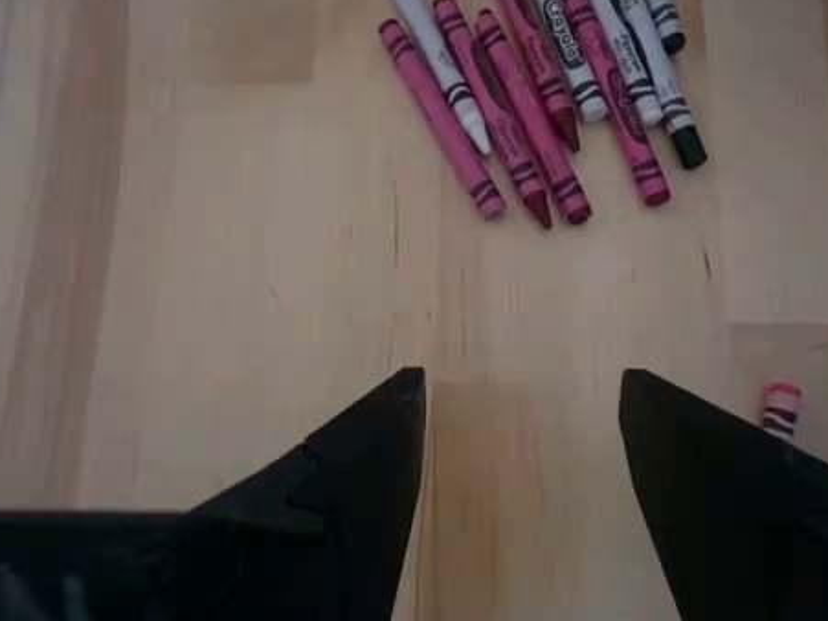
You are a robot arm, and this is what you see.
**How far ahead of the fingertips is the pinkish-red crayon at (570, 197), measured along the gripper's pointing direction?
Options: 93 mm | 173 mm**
93 mm

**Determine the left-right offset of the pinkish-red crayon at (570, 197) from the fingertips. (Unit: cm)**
right 2.0 cm

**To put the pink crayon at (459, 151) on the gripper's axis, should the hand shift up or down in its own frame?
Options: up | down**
up

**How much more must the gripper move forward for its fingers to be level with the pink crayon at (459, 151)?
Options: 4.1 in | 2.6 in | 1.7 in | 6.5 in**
4.1 in

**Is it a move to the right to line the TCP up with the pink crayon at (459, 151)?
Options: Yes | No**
No

